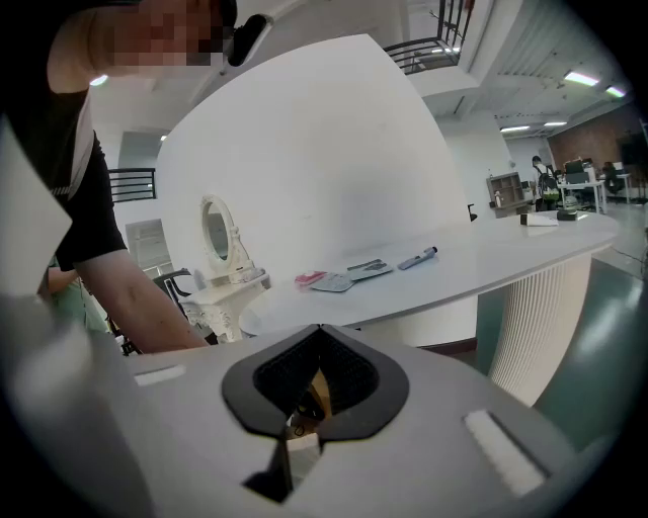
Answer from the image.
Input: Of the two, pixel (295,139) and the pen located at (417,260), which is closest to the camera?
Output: Pretty sure it's the pen located at (417,260).
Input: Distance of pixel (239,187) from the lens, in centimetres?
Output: Its depth is about 101.1 centimetres.
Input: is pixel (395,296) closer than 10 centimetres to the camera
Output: No
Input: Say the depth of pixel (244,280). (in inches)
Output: 37.9 inches from the camera.
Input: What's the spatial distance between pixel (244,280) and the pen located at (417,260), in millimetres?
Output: About 997 millimetres.
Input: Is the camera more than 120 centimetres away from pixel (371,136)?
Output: No
